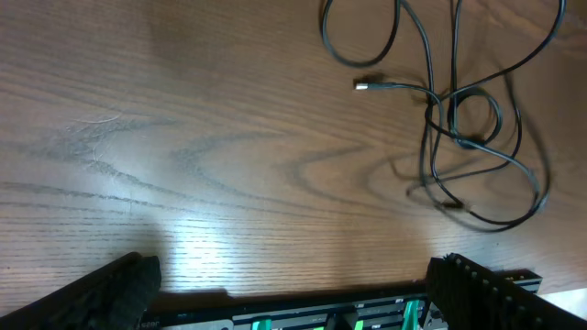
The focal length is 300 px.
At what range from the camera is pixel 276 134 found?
31.5 cm

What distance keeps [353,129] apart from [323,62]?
0.084 m

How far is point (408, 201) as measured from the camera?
411 millimetres

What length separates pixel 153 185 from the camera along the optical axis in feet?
0.928

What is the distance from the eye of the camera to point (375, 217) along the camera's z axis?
39.7cm

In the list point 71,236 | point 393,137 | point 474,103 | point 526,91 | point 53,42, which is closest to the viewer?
point 53,42

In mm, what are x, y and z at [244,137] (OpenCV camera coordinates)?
(-52, -28, 303)

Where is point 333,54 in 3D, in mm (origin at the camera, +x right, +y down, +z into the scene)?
(40, -117, 314)

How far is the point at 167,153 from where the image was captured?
0.918 feet

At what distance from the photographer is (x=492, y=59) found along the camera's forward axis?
1.307ft

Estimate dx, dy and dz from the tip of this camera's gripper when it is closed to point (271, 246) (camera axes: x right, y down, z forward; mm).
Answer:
(-27, 60, 254)

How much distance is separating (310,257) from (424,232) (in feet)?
0.605

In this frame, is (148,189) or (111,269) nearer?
(111,269)

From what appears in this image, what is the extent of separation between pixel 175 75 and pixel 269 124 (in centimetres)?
9.8

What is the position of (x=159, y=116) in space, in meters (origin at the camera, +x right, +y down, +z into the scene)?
(-0.123, -0.044, 0.269)

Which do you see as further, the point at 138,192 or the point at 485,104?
the point at 485,104

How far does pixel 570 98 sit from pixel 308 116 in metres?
0.471

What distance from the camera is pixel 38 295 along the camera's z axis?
0.272 m

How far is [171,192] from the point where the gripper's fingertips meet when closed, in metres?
0.230

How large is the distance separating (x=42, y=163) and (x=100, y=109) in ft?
0.213

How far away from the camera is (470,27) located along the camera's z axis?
1.215 ft

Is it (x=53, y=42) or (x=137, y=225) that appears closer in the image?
(x=53, y=42)

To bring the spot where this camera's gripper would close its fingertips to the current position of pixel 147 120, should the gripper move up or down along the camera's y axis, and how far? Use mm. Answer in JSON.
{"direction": "up", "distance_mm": 74}

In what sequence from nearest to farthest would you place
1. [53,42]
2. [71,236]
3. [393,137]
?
[53,42]
[71,236]
[393,137]

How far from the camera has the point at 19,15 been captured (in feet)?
0.710

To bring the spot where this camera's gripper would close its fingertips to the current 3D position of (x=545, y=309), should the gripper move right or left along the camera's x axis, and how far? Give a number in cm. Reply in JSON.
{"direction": "right", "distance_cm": 5.3}

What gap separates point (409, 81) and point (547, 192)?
0.394 meters
